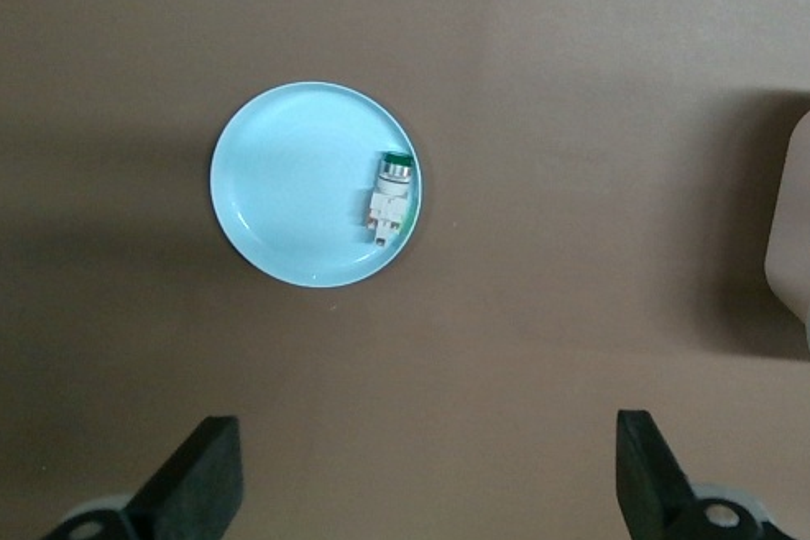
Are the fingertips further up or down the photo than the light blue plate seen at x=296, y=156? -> Down
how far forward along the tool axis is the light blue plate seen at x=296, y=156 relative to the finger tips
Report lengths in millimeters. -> 410 millimeters
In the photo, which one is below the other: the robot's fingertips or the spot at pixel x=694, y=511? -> The spot at pixel x=694, y=511
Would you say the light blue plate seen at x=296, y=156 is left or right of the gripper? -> Left
